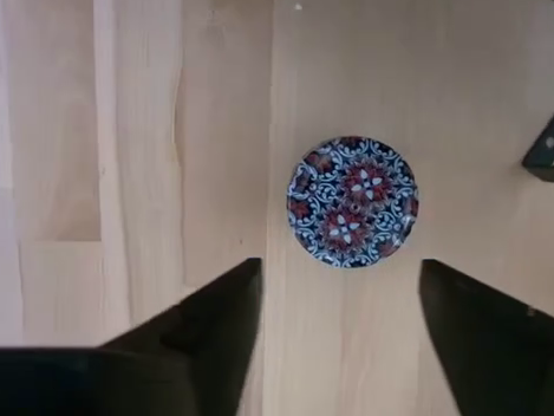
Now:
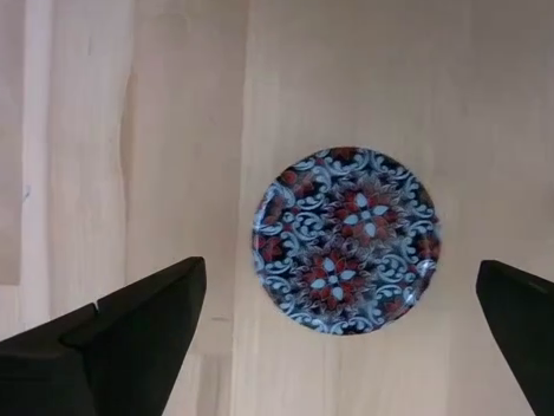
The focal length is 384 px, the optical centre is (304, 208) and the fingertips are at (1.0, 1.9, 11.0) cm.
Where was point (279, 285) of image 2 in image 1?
[307, 234]
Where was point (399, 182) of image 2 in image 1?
[390, 161]
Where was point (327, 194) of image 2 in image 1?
[340, 170]
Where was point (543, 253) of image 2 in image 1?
[494, 211]
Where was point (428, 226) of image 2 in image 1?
[409, 191]
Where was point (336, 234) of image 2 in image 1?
[346, 198]
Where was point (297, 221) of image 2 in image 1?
[319, 189]
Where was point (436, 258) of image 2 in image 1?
[415, 213]
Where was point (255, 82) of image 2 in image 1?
[279, 82]
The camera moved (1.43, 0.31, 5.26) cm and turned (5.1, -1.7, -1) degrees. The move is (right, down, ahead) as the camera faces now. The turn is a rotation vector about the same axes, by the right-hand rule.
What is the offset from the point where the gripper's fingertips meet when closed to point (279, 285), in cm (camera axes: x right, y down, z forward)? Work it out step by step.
Match in image 1: (307, 234)
Lens distortion: small
Without the rotation = (307, 234) rotated by (-5.1, 1.7, 1) degrees = (318, 269)
Disparity in x = 318 - 279 = 39 px
Pixels from centre = 318 - 304 = 14 px
Depth = (focal length * move right - pixels from centre * move ahead) / disparity = (384 * 1.43 - 14 * 5.26) / 39 = (549.12 - 73.64) / 39 = 475.48 / 39 = 12.2 cm
Right of the camera = (x - centre x) * depth / focal length = (279 - 304) * 12.2 / 384 = -0.8 cm
Down from the camera = (y - centre y) * depth / focal length = (285 - 208) * 12.2 / 384 = 2.4 cm
Offset = (right, down, depth) - fingertips = (-0.8, 2.4, 12.2) - (1.0, 1.9, 11.0) = (-1.8, 0.5, 1.2) cm
Is that point where the fingertips would close? maybe
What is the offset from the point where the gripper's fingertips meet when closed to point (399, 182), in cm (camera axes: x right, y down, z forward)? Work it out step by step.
Match in image 1: (390, 161)
Lens distortion: small
Without the rotation = (390, 161) rotated by (-5.1, 1.7, 1) degrees = (402, 197)
Disparity in y = 197 - 182 = 15 px
Pixels from centre = 197 - 208 = -11 px
Depth = (focal length * move down - pixels from centre * move ahead) / disparity = (384 * 0.31 - (-11) * 5.26) / 15 = (119.04 - (-57.86)) / 15 = 176.9 / 15 = 11.8 cm
Right of the camera = (x - centre x) * depth / focal length = (399 - 304) * 11.8 / 384 = 2.9 cm
Down from the camera = (y - centre y) * depth / focal length = (182 - 208) * 11.8 / 384 = -0.8 cm
Offset = (right, down, depth) - fingertips = (2.9, -0.8, 11.8) - (1.0, 1.9, 11.0) = (1.9, -2.7, 0.8) cm
Is that point where the fingertips would close? no
